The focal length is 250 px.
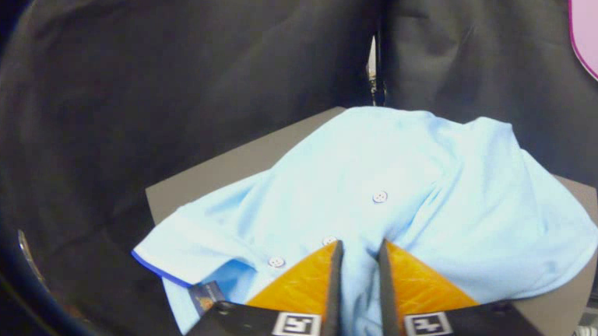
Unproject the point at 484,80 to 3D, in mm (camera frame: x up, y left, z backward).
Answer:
(190, -341, -360)

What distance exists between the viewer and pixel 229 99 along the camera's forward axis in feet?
1.49

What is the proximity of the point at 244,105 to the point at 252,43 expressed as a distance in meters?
0.14

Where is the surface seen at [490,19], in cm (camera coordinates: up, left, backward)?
(30.5, -31.7, -27.7)

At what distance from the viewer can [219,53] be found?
399mm

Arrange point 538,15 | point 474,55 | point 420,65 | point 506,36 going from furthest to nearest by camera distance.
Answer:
point 420,65, point 474,55, point 506,36, point 538,15

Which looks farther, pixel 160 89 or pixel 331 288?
pixel 160 89

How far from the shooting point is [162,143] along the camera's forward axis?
443 millimetres

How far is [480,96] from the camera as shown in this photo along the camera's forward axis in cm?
38.5

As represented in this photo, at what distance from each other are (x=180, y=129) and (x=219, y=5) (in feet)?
0.86

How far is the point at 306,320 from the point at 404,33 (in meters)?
0.59

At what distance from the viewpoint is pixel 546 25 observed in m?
0.20

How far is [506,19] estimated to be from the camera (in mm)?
252

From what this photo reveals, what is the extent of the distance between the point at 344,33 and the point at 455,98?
28.0 centimetres

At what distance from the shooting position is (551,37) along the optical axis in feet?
0.66

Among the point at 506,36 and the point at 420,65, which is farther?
the point at 420,65

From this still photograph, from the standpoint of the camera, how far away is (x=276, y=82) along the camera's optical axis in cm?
47.0

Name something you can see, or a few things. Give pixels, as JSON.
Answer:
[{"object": "worktop", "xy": [214, 176]}, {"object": "shirt", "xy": [401, 183]}]
